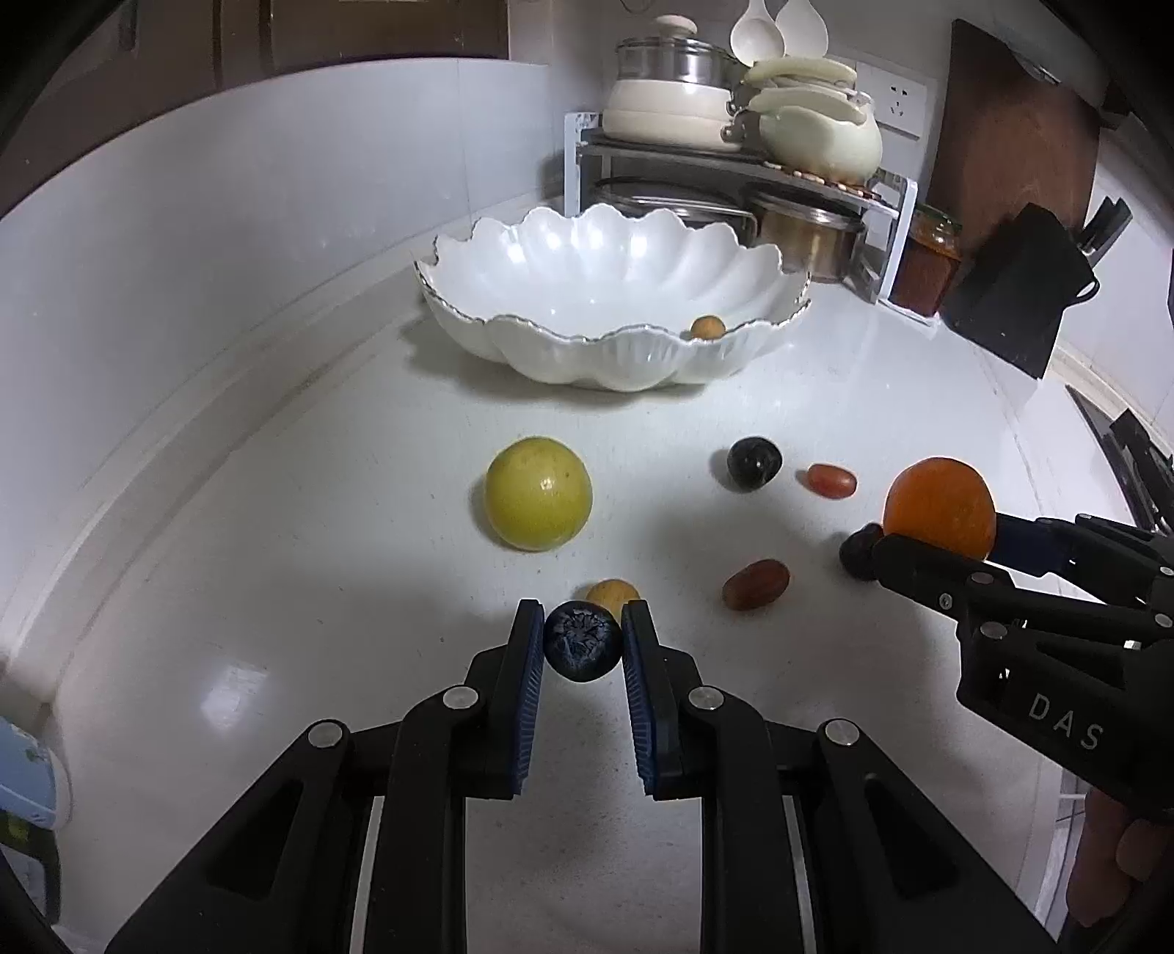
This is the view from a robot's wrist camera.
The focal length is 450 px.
In a coordinate system for this image where y increases upward, would the dark blueberry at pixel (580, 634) get a higher y value than the yellow-green fruit at pixel (536, 485)? Format: JSON -> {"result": "no"}
Would the camera flash's light be stronger by the time it reached the yellow-green fruit at pixel (536, 485) than at the dark blueberry? Format: JSON -> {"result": "no"}
Dragging both straight at the camera, does the dark blueberry reach it after the yellow-green fruit at pixel (536, 485)? Format: JSON -> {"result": "no"}
